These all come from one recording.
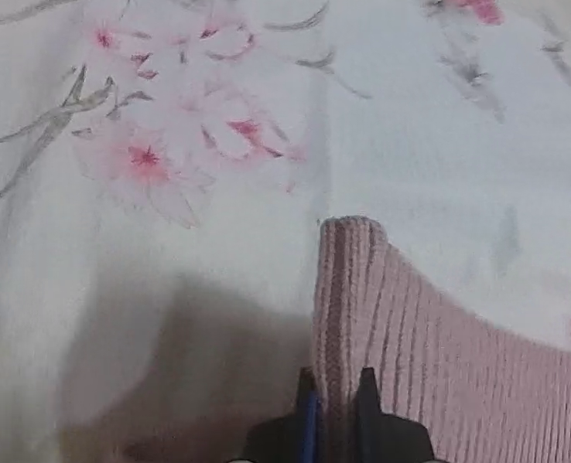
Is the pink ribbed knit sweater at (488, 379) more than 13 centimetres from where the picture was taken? Yes.
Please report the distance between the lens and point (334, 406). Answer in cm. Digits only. 11.4
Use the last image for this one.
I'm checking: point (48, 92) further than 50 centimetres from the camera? No.
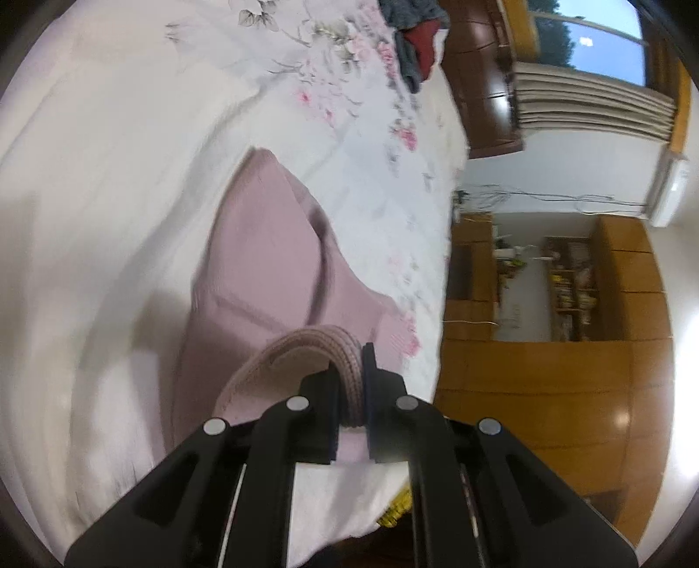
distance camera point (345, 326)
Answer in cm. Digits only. 38.7
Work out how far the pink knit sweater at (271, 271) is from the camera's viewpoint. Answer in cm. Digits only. 25.9
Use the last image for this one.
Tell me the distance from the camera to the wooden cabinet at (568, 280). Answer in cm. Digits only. 192.7
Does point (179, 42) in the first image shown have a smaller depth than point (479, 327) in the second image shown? Yes.
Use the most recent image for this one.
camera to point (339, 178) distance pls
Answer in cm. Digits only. 38.8
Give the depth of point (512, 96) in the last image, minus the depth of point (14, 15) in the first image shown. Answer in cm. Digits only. 92.1
